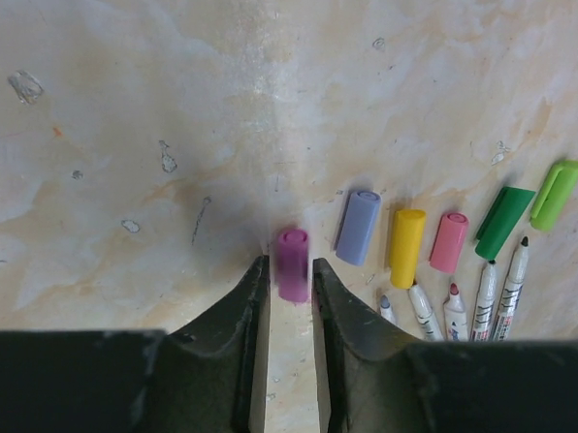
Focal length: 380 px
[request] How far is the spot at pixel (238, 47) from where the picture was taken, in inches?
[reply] Around 4.3 in.
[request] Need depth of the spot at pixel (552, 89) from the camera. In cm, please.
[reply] Around 17.5 cm.
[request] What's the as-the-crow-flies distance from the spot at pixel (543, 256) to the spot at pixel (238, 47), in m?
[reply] Around 0.252 m.
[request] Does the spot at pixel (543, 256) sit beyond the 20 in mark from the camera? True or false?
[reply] False.
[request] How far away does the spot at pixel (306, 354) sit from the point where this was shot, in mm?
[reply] Around 195 mm.
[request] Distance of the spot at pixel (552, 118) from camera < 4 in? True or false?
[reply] False.
